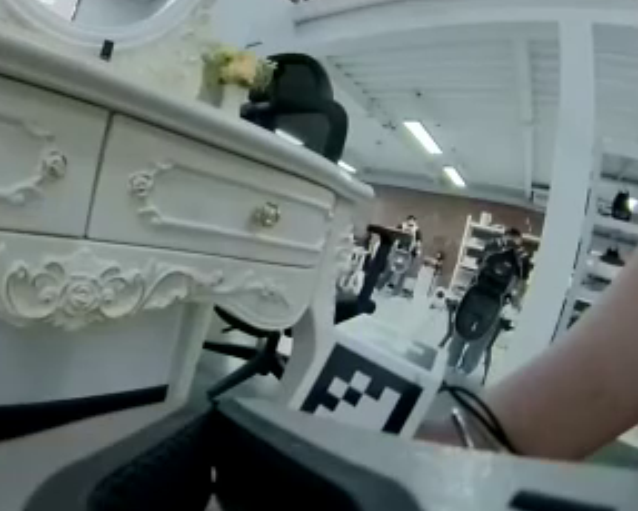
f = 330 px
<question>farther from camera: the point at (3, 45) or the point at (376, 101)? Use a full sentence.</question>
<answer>Of the point at (3, 45) and the point at (376, 101), the more remote from the camera is the point at (376, 101).</answer>
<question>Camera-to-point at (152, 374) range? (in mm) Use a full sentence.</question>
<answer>Seen from the camera, the point at (152, 374) lies at a depth of 856 millimetres.</answer>
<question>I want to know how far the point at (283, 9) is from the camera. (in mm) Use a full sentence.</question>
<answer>The distance from the camera to the point at (283, 9) is 2962 millimetres.</answer>
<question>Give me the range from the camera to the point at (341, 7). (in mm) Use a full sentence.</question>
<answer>In camera coordinates, the point at (341, 7) has a depth of 2754 millimetres.</answer>
